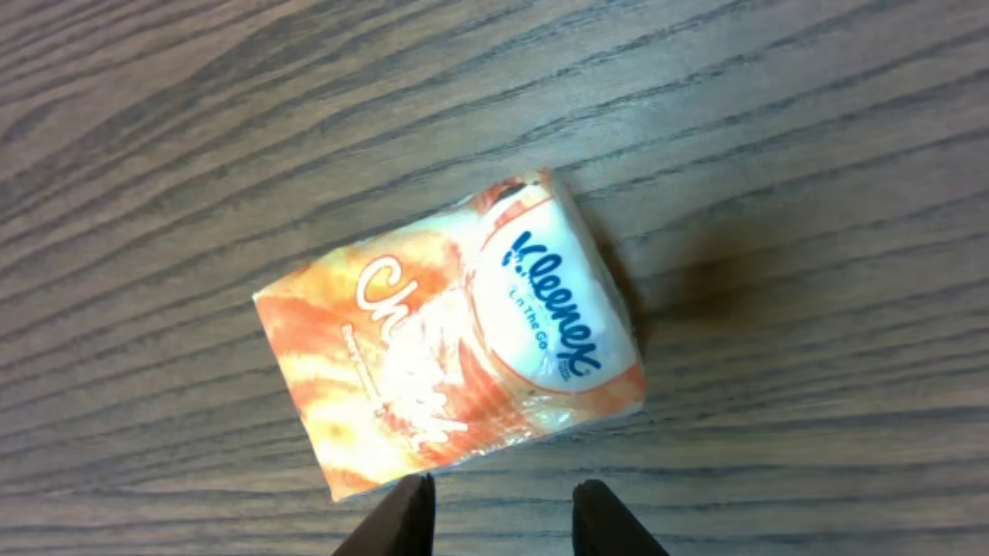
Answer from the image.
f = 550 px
Question: What is the current distance between the fingertips and the orange-and-white packet (centimetres)?
Answer: 3.2 cm

